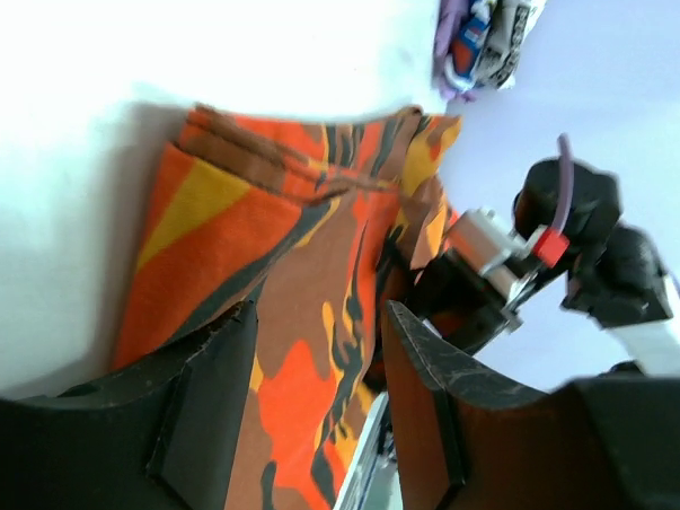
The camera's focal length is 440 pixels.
(1) Which object has the greater depth, point (226, 397) or point (76, 332)?
[a] point (226, 397) [b] point (76, 332)
Solution: a
(2) Who's closer to the camera, point (506, 301) or point (173, 266)?
[a] point (506, 301) [b] point (173, 266)
Solution: b
(3) Find the depth of point (146, 350).
[a] 19.2 cm [b] 10.4 cm [c] 65.4 cm [d] 35.5 cm
Solution: b
(4) Where along the depth axis is point (330, 317), counting from the camera?
[a] 36.7 cm [b] 23.8 cm
Solution: b
(5) Work out how far point (300, 459) is from the camera's viewpoint.
[a] 14.0 cm [b] 22.1 cm
Solution: b
